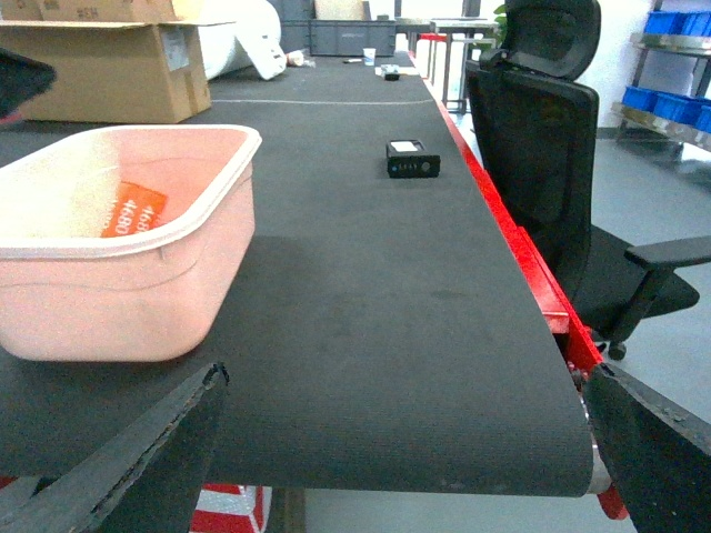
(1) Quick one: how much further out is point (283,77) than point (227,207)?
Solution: Point (283,77) sits 159.1 cm further back.
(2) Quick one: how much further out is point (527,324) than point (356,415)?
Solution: Point (527,324) sits 9.2 cm further back.
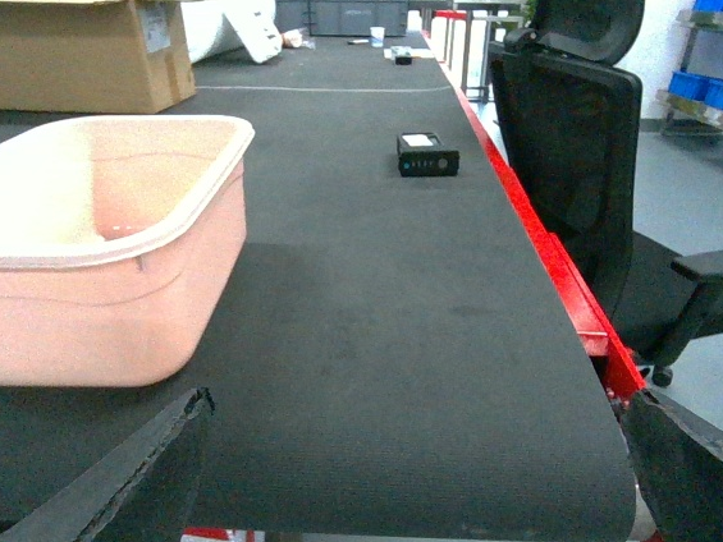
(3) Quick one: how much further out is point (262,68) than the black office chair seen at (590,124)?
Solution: Point (262,68) sits 98.5 cm further back.
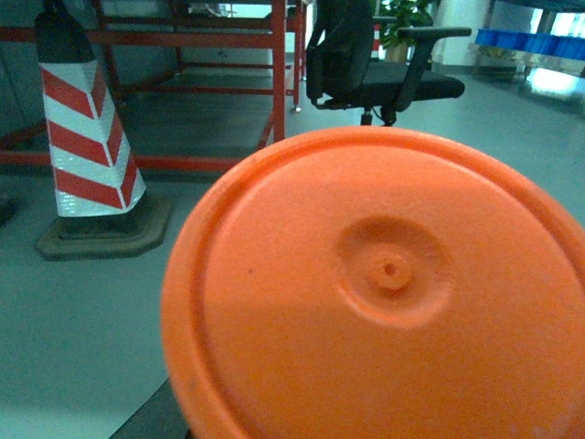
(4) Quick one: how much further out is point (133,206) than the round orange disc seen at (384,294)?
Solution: Point (133,206) sits 107.3 cm further back.
